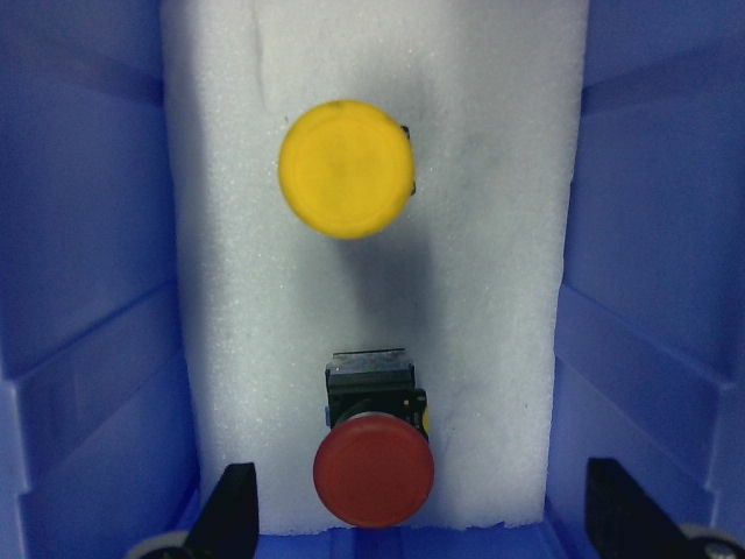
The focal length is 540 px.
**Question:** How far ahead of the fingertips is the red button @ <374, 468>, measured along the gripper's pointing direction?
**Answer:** About 0.7 cm along the axis.

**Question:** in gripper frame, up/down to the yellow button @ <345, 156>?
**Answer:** Looks like 9.2 cm up.

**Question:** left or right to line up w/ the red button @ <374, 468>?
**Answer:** That's left.

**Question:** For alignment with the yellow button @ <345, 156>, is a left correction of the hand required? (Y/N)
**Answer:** Y

